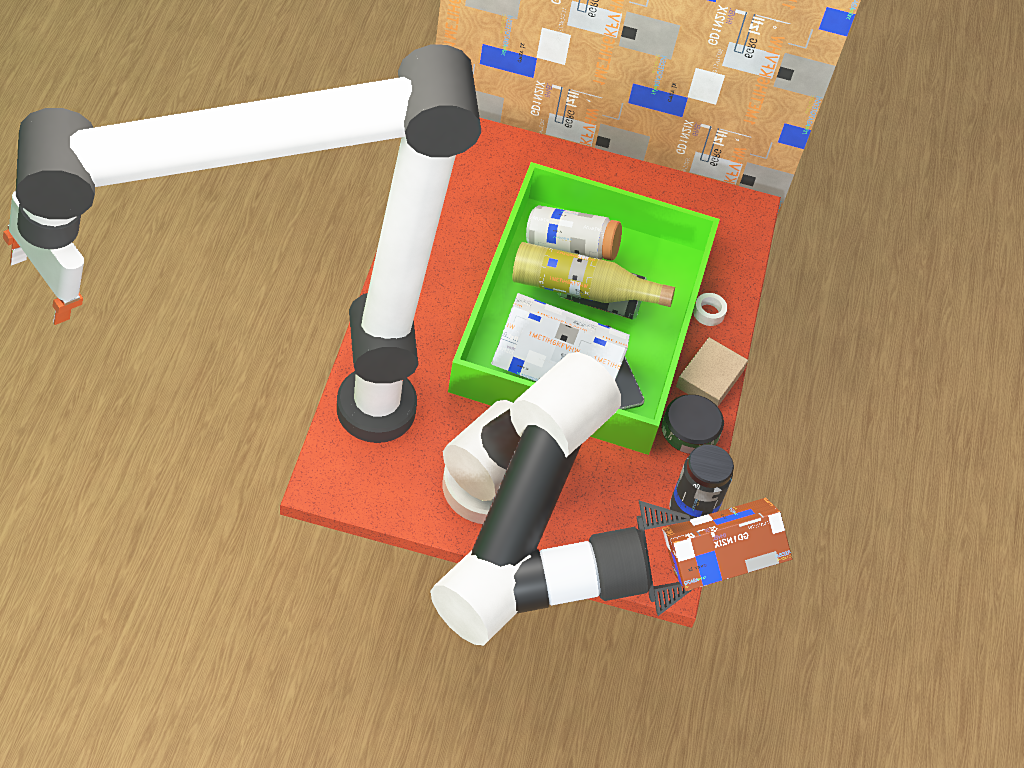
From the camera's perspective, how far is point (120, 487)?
3.338 meters

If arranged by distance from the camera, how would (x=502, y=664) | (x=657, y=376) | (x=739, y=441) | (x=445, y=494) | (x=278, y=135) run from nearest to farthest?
(x=278, y=135)
(x=445, y=494)
(x=657, y=376)
(x=502, y=664)
(x=739, y=441)

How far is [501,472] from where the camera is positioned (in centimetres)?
225.1

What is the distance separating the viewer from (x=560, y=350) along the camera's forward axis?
240.3 centimetres

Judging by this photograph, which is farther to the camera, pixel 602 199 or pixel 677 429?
pixel 602 199

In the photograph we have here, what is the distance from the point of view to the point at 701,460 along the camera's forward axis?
229.6 cm

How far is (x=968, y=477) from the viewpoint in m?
3.591

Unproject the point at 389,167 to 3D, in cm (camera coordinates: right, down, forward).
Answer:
(-27.7, -48.9, 388.3)

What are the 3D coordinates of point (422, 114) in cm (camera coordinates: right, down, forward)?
(-9.7, -29.3, 186.9)

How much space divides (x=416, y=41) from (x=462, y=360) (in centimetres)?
189.5

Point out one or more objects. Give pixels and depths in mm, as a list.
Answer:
- jar [574,232]: 2513 mm
- can [692,422]: 2439 mm

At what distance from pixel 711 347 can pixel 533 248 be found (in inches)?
11.85

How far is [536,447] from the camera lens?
2.071 metres

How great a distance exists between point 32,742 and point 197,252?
1136mm

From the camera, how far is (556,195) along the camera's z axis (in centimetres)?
265.8

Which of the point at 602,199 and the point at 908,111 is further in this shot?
the point at 908,111

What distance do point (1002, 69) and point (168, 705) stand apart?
259.7 cm

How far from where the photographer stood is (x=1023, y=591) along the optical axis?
3450 millimetres
